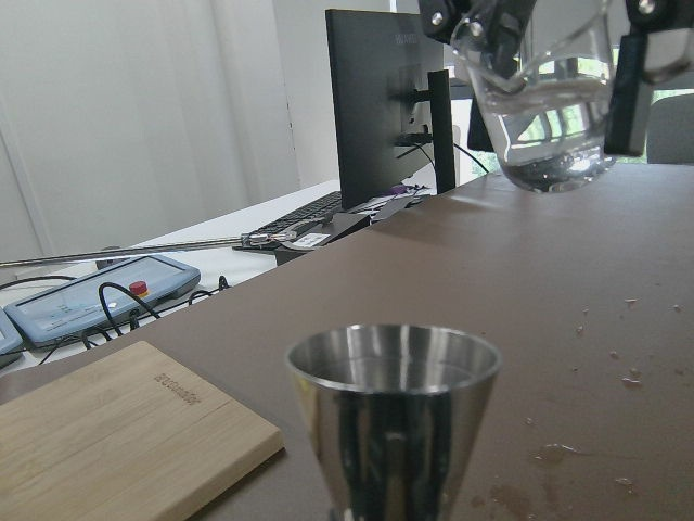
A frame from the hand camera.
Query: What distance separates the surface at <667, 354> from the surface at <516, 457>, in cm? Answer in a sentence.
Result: The surface at <516, 457> lies at a distance from the surface at <667, 354> of about 19.4 cm.
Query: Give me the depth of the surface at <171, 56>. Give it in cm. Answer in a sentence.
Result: Looking through the camera, the surface at <171, 56> is about 252.9 cm away.
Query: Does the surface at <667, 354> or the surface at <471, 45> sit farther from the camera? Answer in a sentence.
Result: When the surface at <667, 354> and the surface at <471, 45> are compared by camera distance, the farther is the surface at <667, 354>.
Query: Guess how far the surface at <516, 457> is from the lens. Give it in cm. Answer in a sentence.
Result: The surface at <516, 457> appears at a camera distance of 35.1 cm.
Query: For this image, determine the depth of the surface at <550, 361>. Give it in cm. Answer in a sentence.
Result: The surface at <550, 361> lies at roughly 45.0 cm from the camera.
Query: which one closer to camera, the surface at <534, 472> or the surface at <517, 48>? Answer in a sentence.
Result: Between the surface at <534, 472> and the surface at <517, 48>, the one that comes first in depth is the surface at <517, 48>.
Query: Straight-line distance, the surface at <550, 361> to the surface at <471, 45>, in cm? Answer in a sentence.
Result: The direct distance between the surface at <550, 361> and the surface at <471, 45> works out to 35.6 cm.
